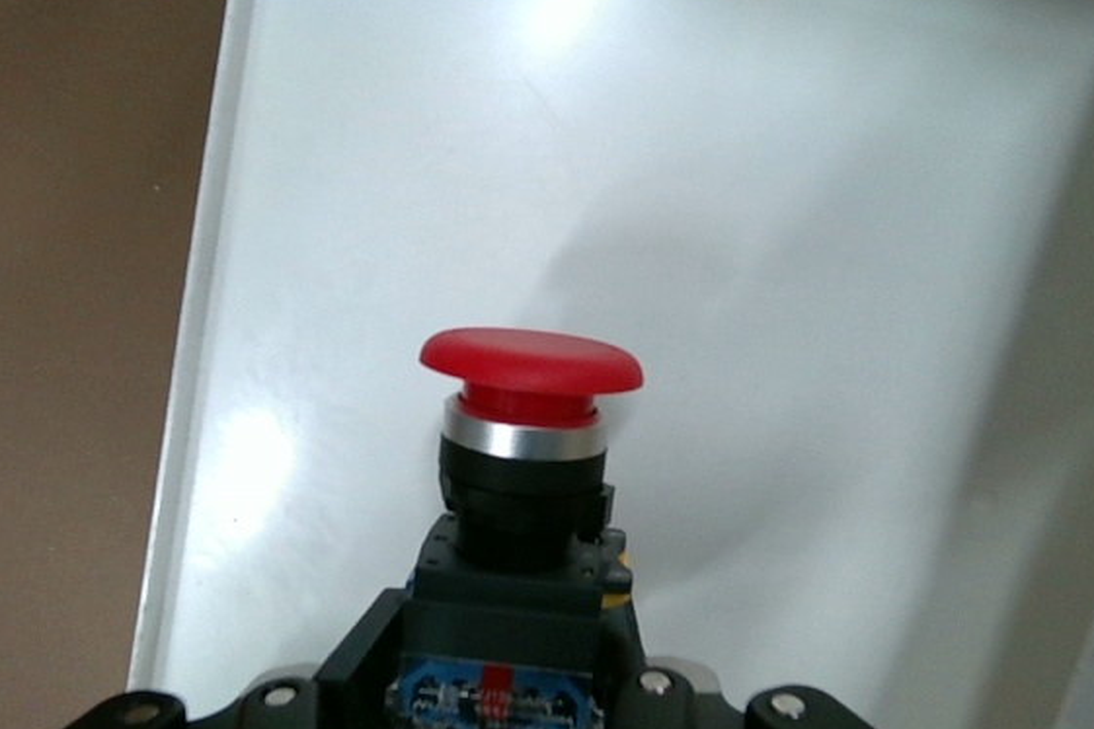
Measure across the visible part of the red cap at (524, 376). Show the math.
True span ≈ 3.6 cm
Edges: (430, 367), (633, 388)
Span in pixels = sqrt((633 - 430)^2 + (388 - 367)^2) = 204 px
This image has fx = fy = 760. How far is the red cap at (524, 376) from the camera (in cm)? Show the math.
Distance = focal length * true span / span in pixels = 760 * 3.6 / 204 = 13.4 cm
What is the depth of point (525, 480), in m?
0.124
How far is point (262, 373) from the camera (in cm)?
30.4
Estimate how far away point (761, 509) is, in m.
0.302
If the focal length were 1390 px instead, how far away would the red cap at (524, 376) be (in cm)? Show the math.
Distance = focal length * true span / span in pixels = 1390 * 3.6 / 204 = 24.5 cm
